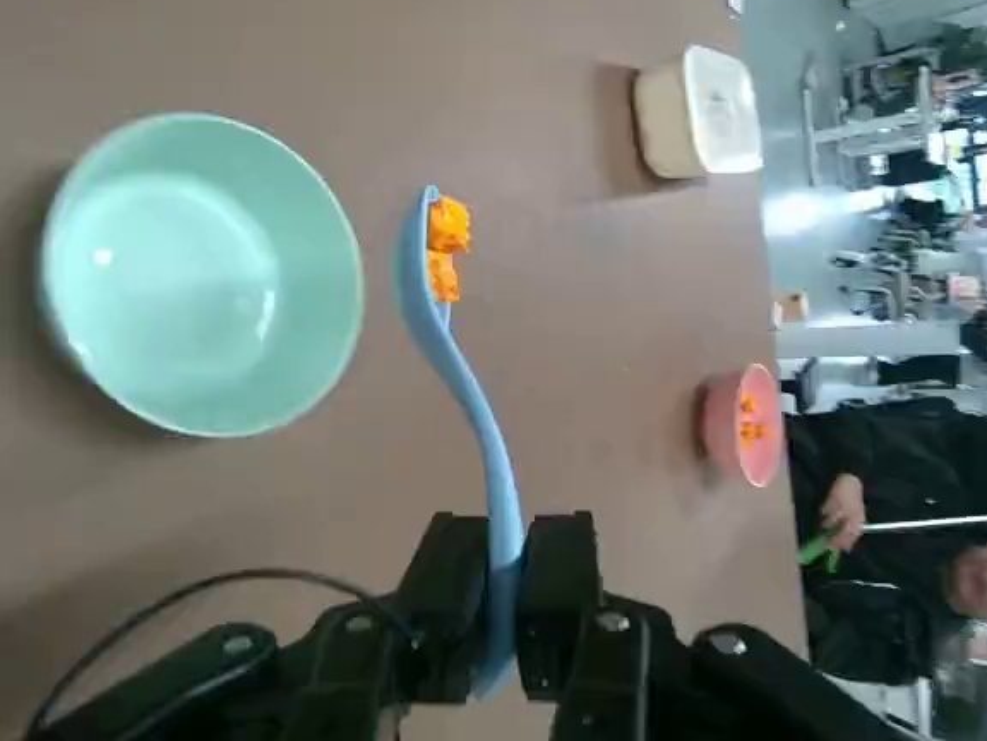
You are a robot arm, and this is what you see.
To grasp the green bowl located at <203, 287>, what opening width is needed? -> 4.6 inches
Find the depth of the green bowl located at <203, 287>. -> 11.0 inches
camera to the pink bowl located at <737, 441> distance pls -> 26.6 inches
